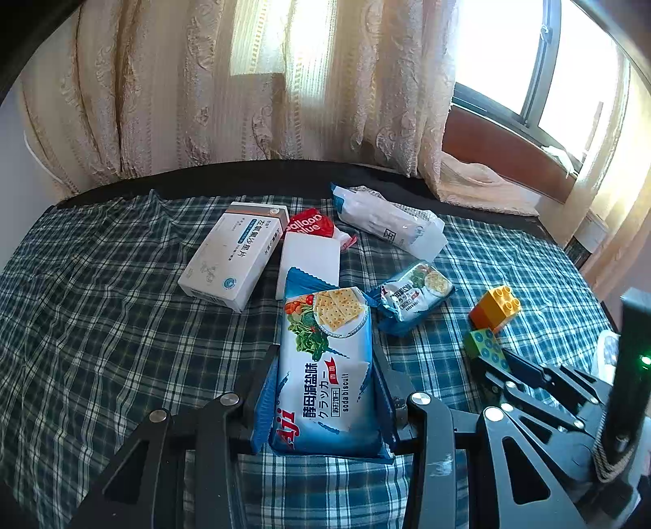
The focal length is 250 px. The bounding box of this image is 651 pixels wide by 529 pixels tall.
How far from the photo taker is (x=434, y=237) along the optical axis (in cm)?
24.5

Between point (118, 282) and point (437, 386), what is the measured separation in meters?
0.31

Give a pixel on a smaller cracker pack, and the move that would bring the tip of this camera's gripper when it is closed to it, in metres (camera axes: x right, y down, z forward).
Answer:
(415, 297), offset (0.074, -0.025, 0.070)

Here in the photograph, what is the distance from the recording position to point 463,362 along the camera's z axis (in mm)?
187

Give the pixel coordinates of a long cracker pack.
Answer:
(326,366)

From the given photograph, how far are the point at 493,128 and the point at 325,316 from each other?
51.3 cm

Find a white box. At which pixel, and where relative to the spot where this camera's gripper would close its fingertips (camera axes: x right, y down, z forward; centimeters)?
[309, 256], offset (-1.3, -5.7, 5.8)

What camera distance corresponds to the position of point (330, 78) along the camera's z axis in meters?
0.23

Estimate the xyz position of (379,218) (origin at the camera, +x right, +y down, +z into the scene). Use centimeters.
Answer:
(5.6, -7.2, 25.8)

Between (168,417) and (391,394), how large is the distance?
0.08 meters

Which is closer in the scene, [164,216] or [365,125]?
[164,216]

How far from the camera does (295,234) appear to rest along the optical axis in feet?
0.64

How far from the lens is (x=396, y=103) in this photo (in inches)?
9.34

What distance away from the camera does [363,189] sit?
27.8cm

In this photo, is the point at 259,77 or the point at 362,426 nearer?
the point at 362,426

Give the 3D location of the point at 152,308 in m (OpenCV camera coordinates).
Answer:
(-0.155, 0.020, 0.183)

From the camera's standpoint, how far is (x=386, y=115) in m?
0.26

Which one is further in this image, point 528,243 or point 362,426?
point 528,243

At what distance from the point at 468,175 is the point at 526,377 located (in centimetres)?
35.2

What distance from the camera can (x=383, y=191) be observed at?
0.36 meters
